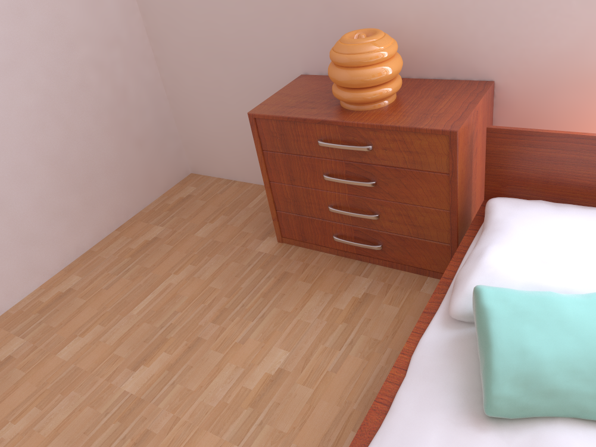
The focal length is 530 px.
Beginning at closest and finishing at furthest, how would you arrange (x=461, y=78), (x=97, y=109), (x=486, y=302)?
(x=486, y=302), (x=461, y=78), (x=97, y=109)

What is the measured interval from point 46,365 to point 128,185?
1052 mm

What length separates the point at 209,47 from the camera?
2491mm

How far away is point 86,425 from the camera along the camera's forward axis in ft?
5.58

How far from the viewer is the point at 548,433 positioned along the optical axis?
1077 millimetres

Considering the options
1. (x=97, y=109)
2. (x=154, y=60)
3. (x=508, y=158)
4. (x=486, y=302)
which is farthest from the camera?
(x=154, y=60)

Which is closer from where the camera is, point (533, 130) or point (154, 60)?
point (533, 130)

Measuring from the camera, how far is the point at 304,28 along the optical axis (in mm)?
2168

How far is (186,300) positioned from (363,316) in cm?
73

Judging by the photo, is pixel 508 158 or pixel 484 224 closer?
pixel 484 224

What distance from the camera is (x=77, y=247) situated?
99.4 inches

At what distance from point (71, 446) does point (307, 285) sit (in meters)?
0.97

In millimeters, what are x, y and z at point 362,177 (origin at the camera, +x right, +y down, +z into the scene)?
(233, -166, 1916)

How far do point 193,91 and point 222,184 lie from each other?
0.52 m

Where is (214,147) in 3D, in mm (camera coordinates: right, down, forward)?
(-456, -410, 2867)

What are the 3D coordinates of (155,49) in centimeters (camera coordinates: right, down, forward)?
(-72, -89, 268)

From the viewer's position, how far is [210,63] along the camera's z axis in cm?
254

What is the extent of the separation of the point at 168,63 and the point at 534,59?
1.74 m

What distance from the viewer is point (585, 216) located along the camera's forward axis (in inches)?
60.9

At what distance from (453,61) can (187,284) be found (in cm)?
137

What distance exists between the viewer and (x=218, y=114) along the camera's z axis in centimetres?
270

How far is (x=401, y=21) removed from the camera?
1.94 m
